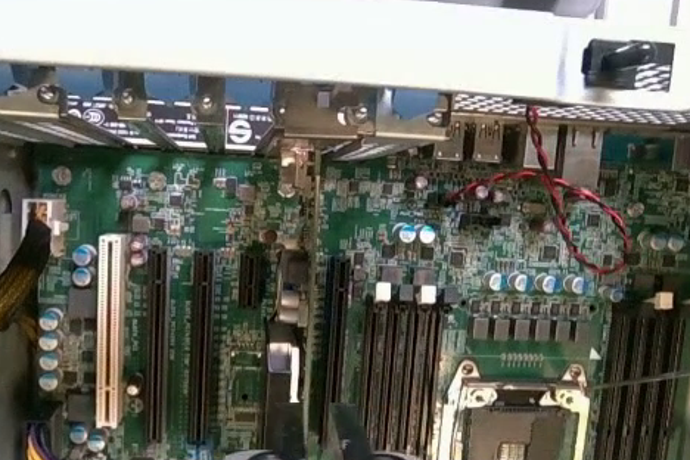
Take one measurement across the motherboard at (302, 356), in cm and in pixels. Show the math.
Actual size: about 31.4 cm
Opposite edges: (35, 363), (686, 346)
Size in the image = sqrt((686 - 35)^2 + (363 - 346)^2) = 651 px
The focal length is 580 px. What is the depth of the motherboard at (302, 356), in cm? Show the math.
Distance from the camera = focal length * actual size / size in the image = 580 * 31.4 / 651 = 28.0 cm
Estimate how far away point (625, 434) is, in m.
0.29
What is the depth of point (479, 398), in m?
0.28
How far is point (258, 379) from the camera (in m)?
0.28
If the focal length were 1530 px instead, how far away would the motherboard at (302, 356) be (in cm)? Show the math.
Distance from the camera = focal length * actual size / size in the image = 1530 * 31.4 / 651 = 73.8 cm
